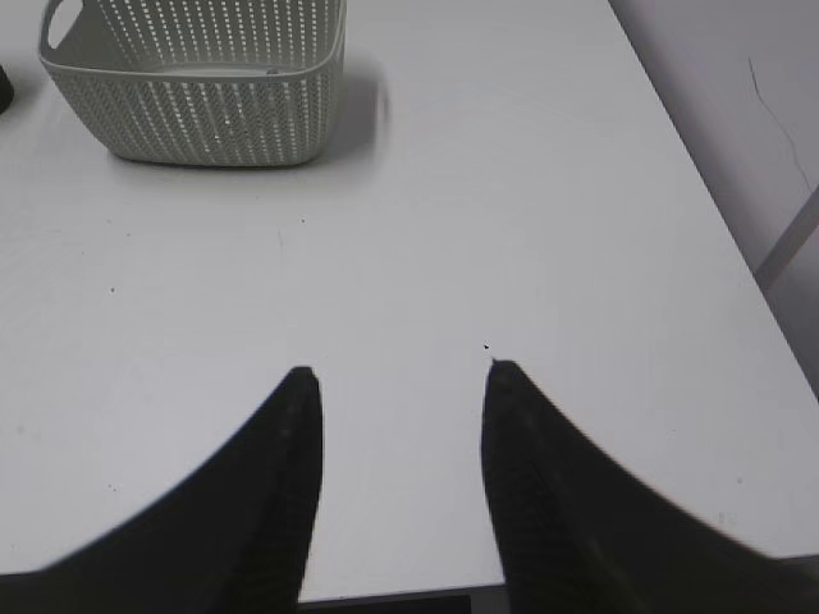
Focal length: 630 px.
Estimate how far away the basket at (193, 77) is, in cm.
41.9
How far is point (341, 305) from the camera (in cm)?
40.5
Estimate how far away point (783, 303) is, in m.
0.441
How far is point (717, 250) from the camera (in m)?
0.438
